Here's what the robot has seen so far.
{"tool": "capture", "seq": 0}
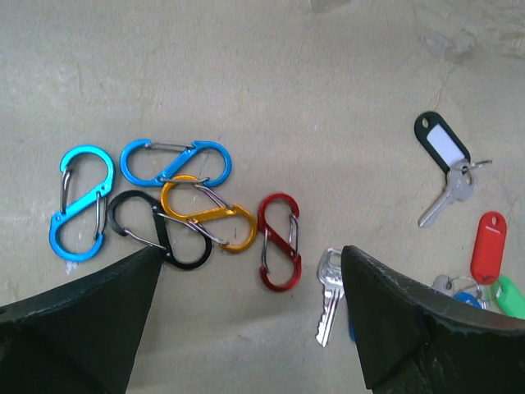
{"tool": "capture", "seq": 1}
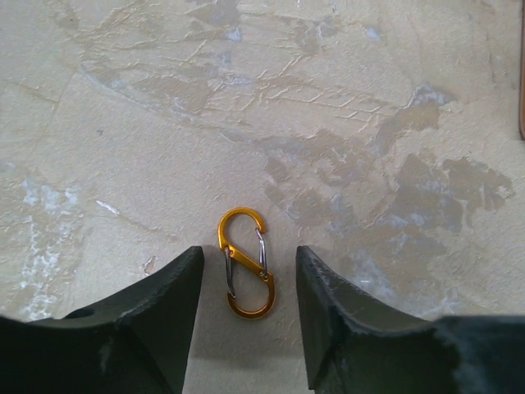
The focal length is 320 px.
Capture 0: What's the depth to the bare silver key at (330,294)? I'd say 17.7 centimeters.
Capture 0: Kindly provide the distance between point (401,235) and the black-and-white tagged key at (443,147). 6.2 centimeters
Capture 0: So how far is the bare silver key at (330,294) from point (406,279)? Around 8.1 centimeters, point to point.
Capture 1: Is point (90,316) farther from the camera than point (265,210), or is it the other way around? Point (265,210) is the farther one.
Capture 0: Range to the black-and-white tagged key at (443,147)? Roughly 20.0 centimeters.
